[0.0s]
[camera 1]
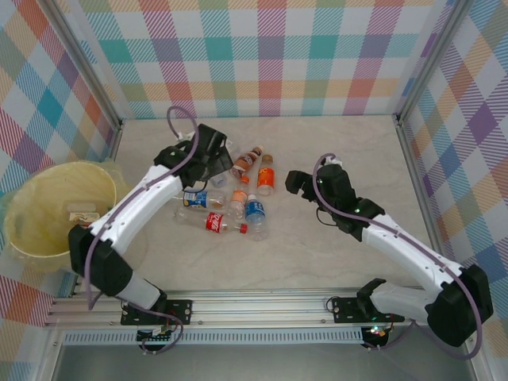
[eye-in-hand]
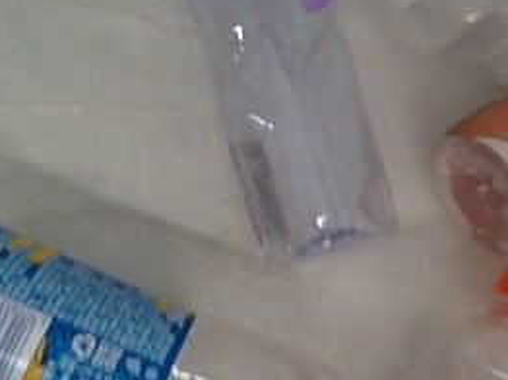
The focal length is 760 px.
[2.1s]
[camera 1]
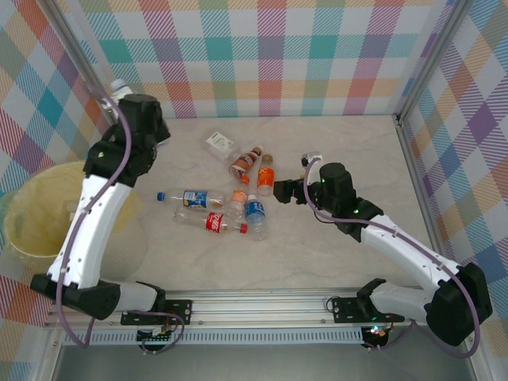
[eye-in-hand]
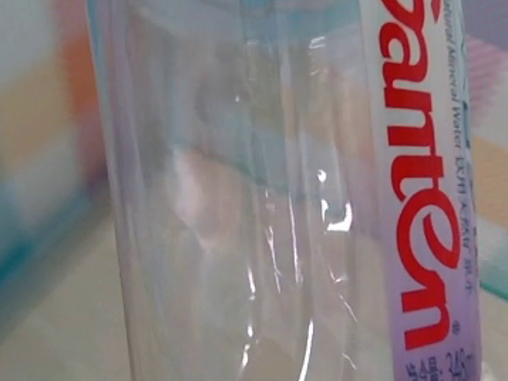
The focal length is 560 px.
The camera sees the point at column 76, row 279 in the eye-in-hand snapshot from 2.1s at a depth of 56 cm.
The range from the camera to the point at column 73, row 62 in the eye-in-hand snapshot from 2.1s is 55 cm.
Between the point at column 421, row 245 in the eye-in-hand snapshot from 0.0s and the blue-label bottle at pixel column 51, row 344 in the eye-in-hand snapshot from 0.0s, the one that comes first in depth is the blue-label bottle at pixel column 51, row 344 in the eye-in-hand snapshot from 0.0s.
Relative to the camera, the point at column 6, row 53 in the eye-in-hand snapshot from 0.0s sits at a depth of 32 cm.
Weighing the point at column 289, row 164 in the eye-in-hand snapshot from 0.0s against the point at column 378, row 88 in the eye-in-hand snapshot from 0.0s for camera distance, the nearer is the point at column 289, row 164 in the eye-in-hand snapshot from 0.0s.
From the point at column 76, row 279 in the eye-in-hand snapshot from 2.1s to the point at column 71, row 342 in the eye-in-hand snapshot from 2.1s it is 7 cm.
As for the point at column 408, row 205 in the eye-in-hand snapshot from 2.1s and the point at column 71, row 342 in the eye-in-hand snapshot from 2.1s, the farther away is the point at column 71, row 342 in the eye-in-hand snapshot from 2.1s.
